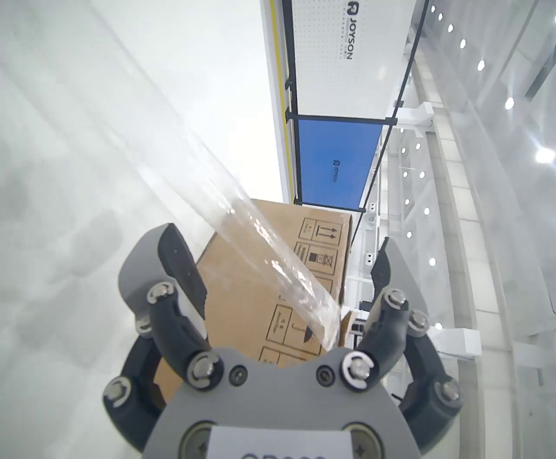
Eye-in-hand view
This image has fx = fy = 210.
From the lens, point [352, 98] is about 2.04 meters away.
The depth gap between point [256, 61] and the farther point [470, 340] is 3.83 meters.
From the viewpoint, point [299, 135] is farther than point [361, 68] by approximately 0.73 meters.
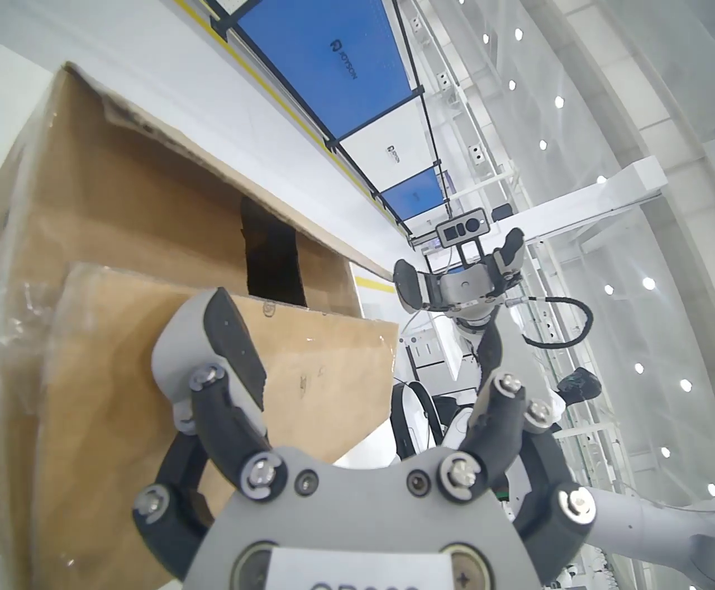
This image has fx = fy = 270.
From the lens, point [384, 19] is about 1.92 meters away.
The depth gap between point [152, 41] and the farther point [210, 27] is 0.46 meters.
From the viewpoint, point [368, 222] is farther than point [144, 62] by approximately 2.63 meters.
